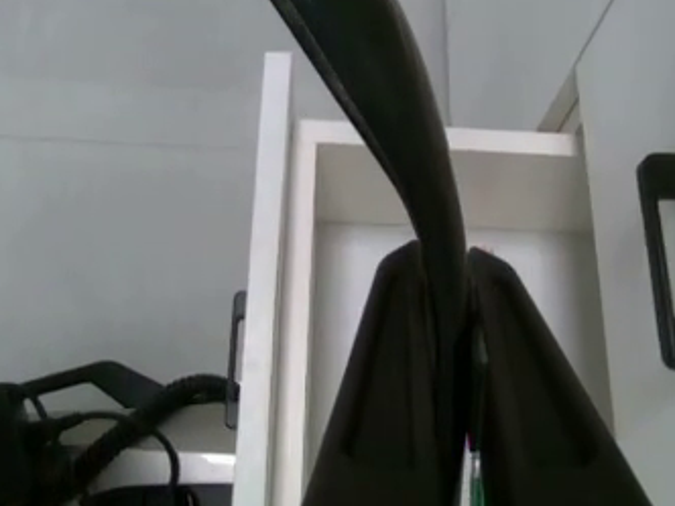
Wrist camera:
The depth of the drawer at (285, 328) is 42 cm.
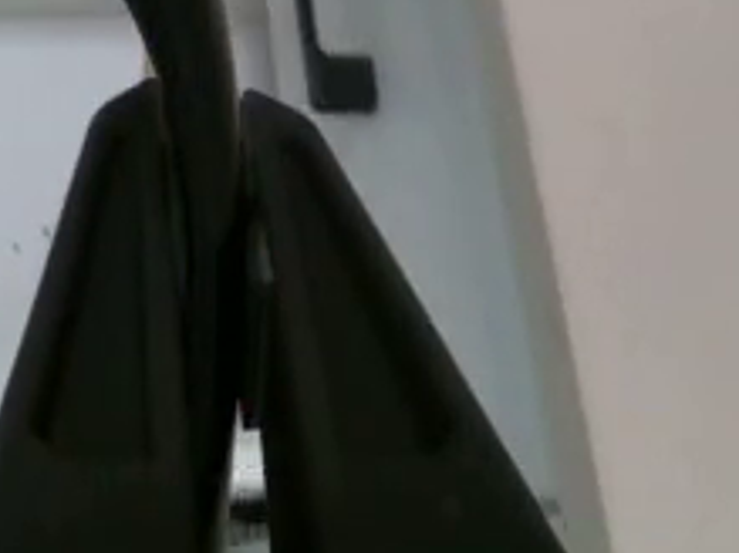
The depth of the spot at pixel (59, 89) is 64 cm.
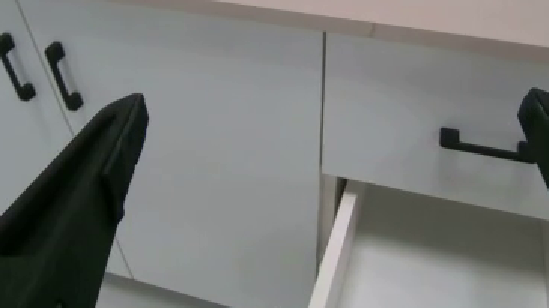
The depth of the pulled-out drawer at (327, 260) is 60 cm.
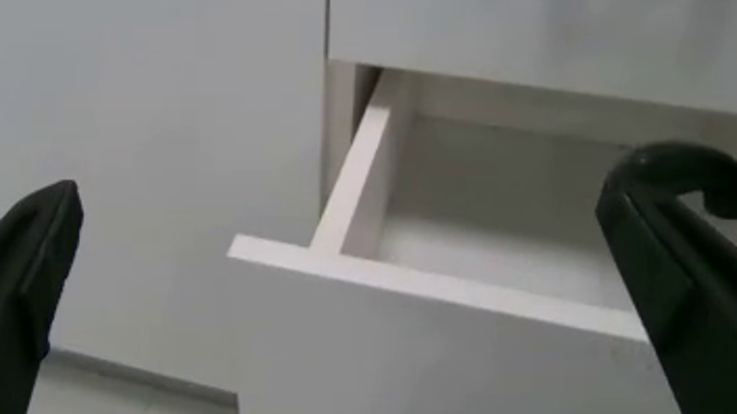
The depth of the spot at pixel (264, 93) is 52 cm.
